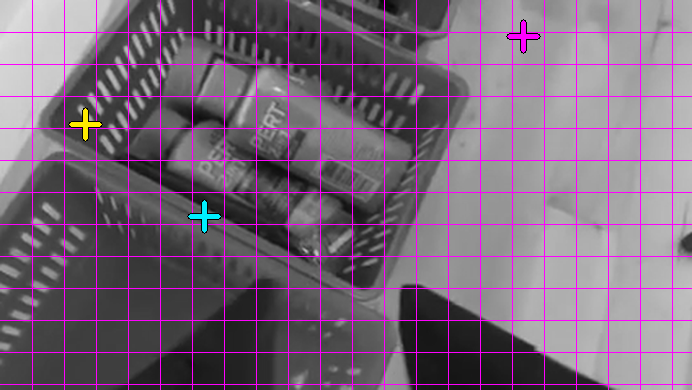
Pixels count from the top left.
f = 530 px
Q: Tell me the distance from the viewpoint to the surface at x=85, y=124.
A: around 0.222 m
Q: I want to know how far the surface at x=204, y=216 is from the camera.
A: around 0.203 m
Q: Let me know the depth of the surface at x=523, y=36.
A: around 0.342 m
